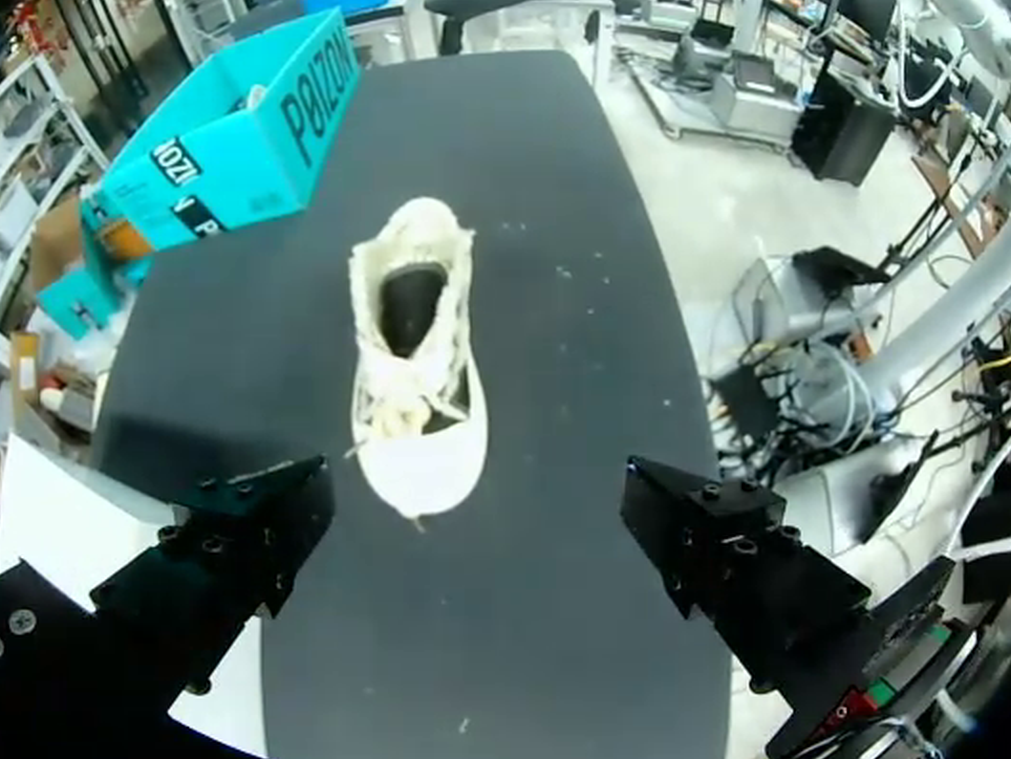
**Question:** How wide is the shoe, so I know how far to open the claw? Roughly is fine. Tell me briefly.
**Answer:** About 74 millimeters.

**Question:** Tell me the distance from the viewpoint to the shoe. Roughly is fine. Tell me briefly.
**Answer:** Close to 245 millimeters.

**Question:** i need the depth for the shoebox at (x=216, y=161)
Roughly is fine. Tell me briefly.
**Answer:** Around 363 millimeters.

